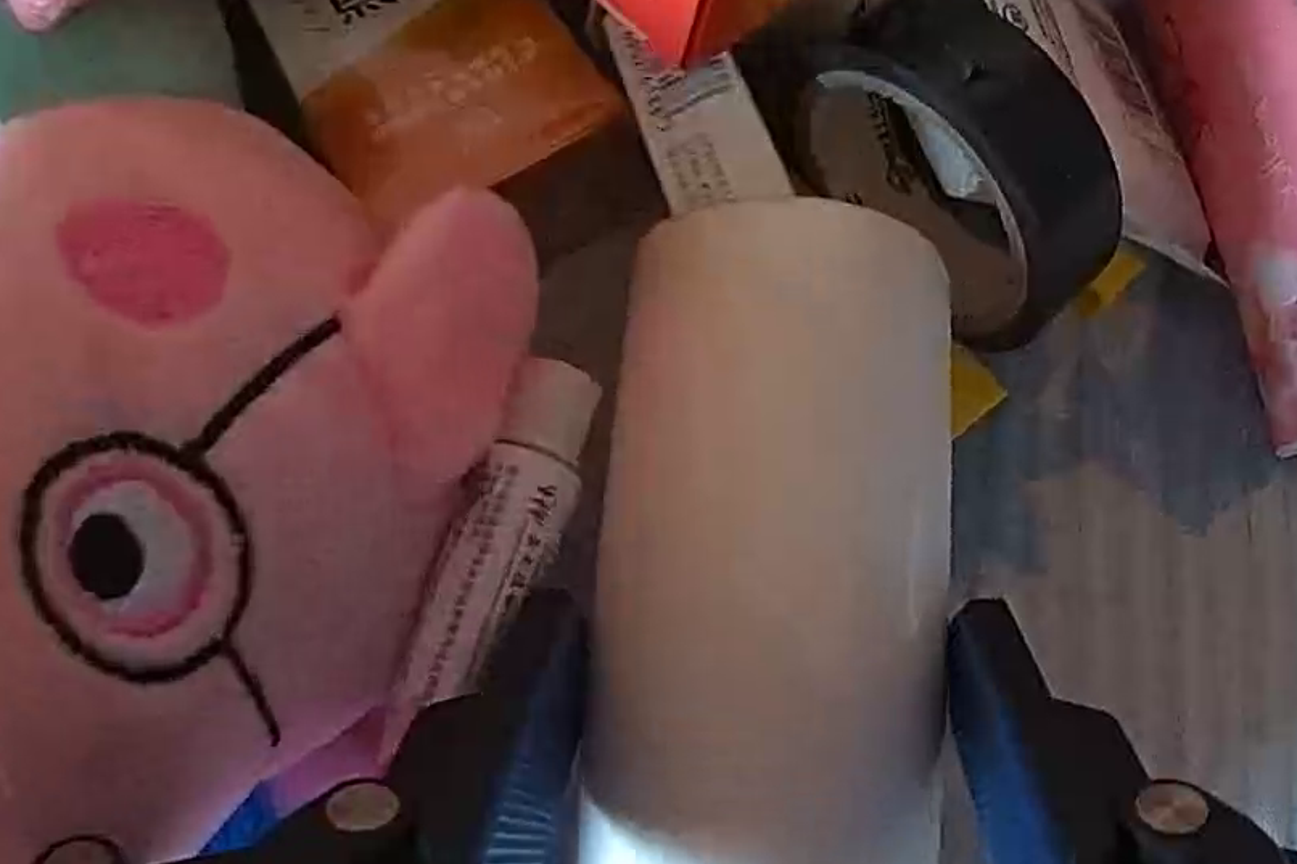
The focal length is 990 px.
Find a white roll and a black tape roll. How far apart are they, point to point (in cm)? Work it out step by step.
White roll: pixel (778, 496), depth ≈ 10.5 cm
Black tape roll: pixel (929, 89), depth ≈ 12.7 cm
Difference across the image ≈ 5.4 cm
Depth difference = 12.7 − 10.5 = 2.2 cm
Straight-line distance = √(difference across the image² + depth difference²) = √(5.4² + 2.2²) = 5.8 cm
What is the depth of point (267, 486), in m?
0.09
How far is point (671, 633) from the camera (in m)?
0.10
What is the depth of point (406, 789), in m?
0.08
